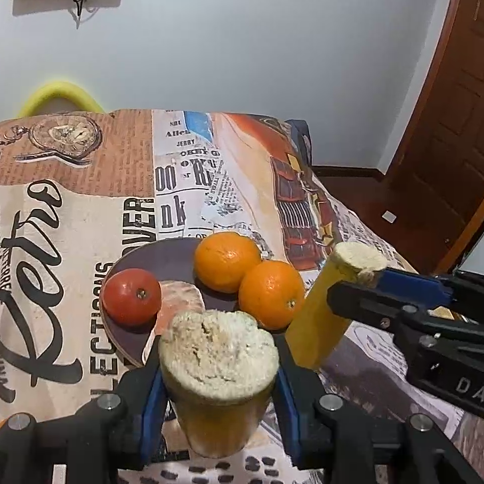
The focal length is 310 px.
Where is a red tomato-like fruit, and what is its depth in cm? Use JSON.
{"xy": [130, 293], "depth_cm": 23.0}
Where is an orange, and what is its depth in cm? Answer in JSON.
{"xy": [225, 257], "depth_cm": 29.0}
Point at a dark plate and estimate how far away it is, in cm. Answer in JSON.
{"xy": [169, 259], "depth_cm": 32.4}
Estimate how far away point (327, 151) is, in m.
1.77
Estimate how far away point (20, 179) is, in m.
0.35
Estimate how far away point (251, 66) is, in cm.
119.2
